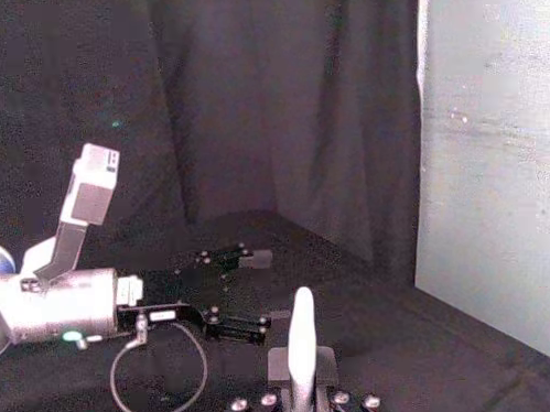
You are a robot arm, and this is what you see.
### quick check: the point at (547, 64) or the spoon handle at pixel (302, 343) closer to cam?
The spoon handle at pixel (302, 343) is closer to the camera.

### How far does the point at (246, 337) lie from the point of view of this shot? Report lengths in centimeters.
The depth is 37.7 centimeters.

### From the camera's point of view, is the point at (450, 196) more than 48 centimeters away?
Yes

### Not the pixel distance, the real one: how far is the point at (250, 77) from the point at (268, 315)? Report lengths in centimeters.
Close to 55.3 centimeters.

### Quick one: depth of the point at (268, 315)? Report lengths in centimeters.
Roughly 38.4 centimeters from the viewpoint.

